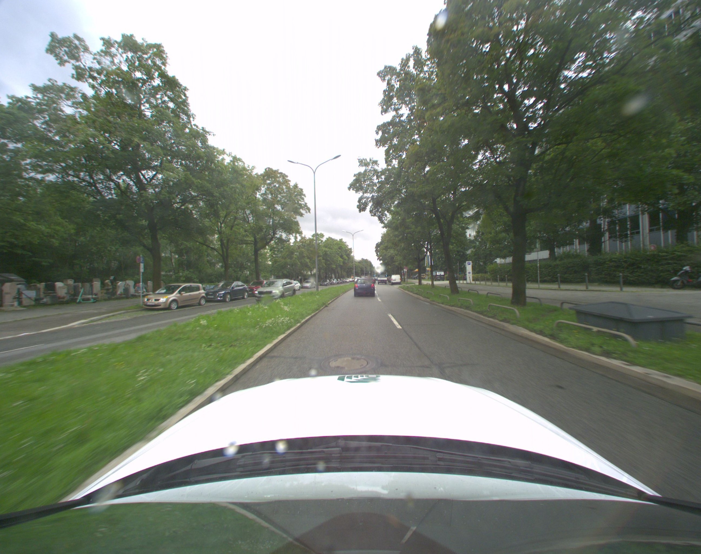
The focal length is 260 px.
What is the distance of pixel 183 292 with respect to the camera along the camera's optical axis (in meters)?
16.4

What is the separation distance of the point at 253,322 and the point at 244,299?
1752 centimetres

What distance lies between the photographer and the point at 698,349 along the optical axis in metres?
4.27

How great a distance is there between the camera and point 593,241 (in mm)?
22134

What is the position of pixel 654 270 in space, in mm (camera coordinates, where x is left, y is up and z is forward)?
(-17191, 273, 15055)

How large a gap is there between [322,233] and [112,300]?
4946 centimetres

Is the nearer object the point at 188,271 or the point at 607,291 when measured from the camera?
the point at 607,291

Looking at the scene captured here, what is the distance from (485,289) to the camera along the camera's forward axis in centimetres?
1974

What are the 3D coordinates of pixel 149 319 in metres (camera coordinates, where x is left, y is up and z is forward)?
(9.04, -1.89, 11.50)

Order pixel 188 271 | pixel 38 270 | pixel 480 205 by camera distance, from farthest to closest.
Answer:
1. pixel 188 271
2. pixel 38 270
3. pixel 480 205

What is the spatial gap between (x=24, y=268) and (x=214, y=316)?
2945 centimetres

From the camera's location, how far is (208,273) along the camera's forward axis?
39579mm

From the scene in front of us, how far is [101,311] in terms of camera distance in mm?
14188

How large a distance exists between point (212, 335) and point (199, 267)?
36.1 m

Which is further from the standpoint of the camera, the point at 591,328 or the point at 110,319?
the point at 110,319

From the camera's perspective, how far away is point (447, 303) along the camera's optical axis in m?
13.7

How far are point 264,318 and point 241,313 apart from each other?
1699 millimetres

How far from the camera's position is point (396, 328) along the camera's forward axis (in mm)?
7512

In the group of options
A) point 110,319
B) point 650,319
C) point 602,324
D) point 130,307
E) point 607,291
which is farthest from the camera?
point 130,307

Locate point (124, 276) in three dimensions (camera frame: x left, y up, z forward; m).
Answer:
(26.67, -0.15, 30.34)

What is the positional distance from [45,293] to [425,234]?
29753 mm

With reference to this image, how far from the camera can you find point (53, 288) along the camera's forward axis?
63.6ft

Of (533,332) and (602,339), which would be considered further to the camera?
(533,332)
